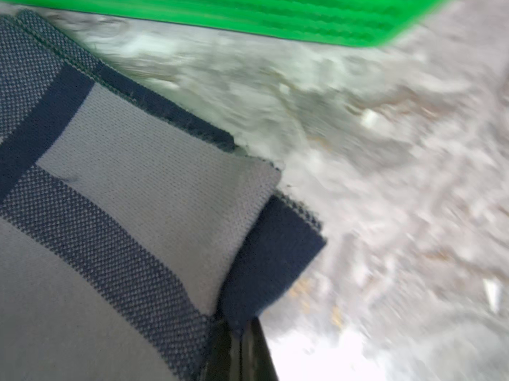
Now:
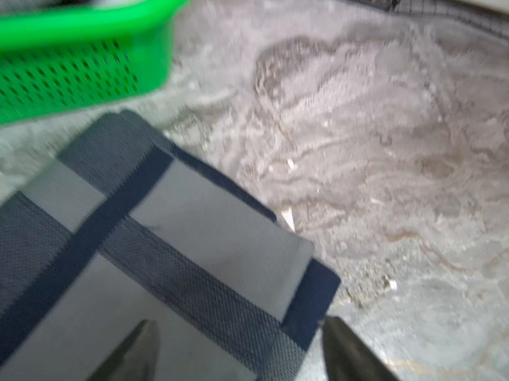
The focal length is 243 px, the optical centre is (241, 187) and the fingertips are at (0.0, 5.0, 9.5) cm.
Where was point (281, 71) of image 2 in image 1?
out of view
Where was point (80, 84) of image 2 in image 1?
[304, 7]
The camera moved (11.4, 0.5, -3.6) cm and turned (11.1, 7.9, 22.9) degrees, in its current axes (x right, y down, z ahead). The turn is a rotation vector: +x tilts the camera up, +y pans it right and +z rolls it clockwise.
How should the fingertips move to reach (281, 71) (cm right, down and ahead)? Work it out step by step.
Same point in image 1: out of view, so can't triangulate
Estimated depth ≈ 25.8 cm
Right of the camera ≈ 4.3 cm
Down from the camera ≈ -11.7 cm
Offset = (right, down, depth) − fingertips = (4.3, -11.7, 25.8) − (0.0, 5.0, 9.5) = (4.3, -16.7, 16.3) cm
Would closing now pinch that exact spot? no
